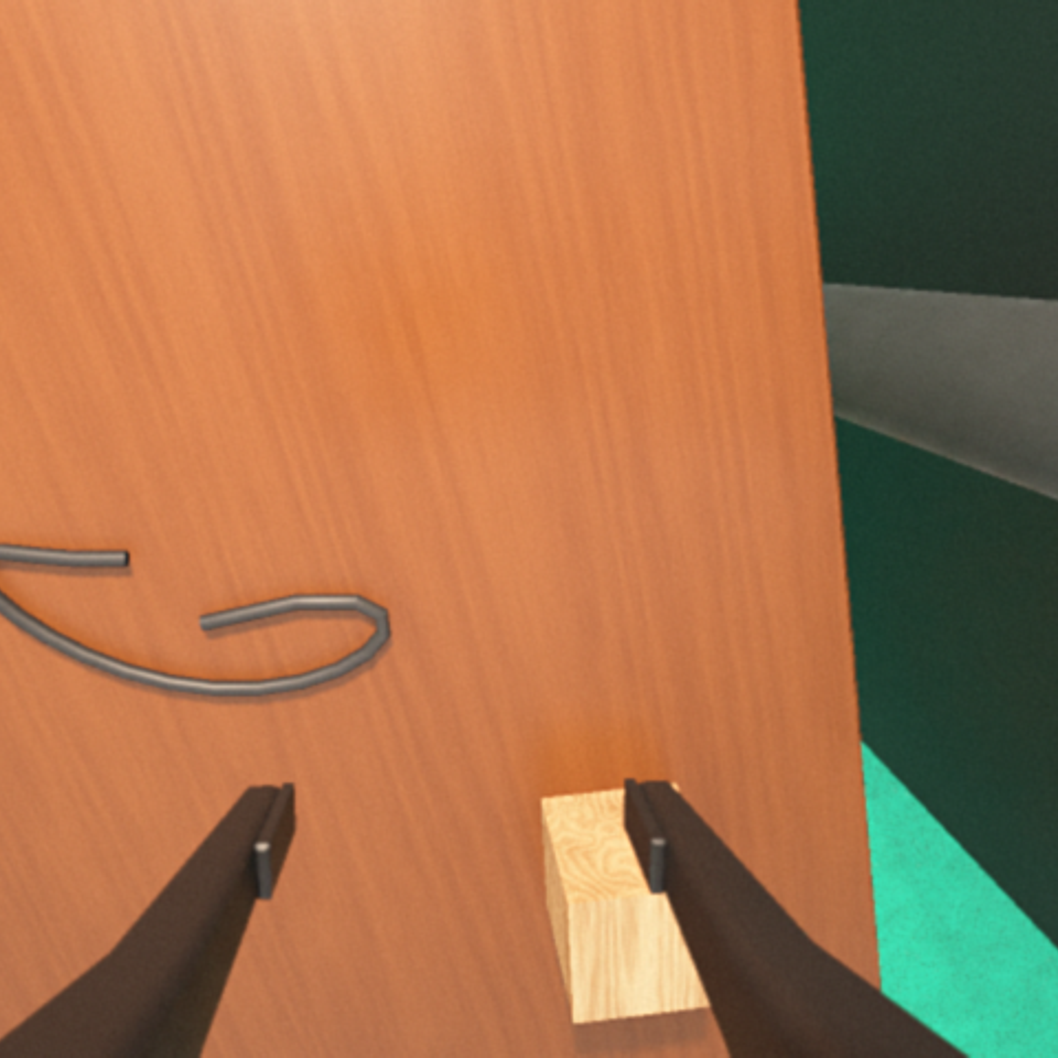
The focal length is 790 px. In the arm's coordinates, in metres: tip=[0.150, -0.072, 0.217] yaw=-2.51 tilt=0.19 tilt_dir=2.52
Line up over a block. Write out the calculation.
Block: at (609, 915)
Where the gripper would land: (424, 474)
Offset right in the image: about 0.060 m
Offset up in the image: about -0.144 m
Image right, in the arm's axes = (cos(yaw), sin(yaw)) = (cos(-2.51), sin(-2.51)) = (-0.807, -0.590)
Image up, in the arm's axes = (-sin(yaw), cos(yaw)) = (0.590, -0.807)
Move = offset right * image right + offset up * image up = 0.060 * (-0.807, -0.590) + (-0.144) * (0.590, -0.807) = (-0.133, 0.081) m
New position = tip + move = (0.150, -0.072) + (-0.133, 0.081) = (0.017, 0.009) m
Length of the move = sqrt((-0.133)^2 + 0.081^2) = 0.156 m
Lined up already (within 0.02 m)? 0.156 >= 0.02, so no
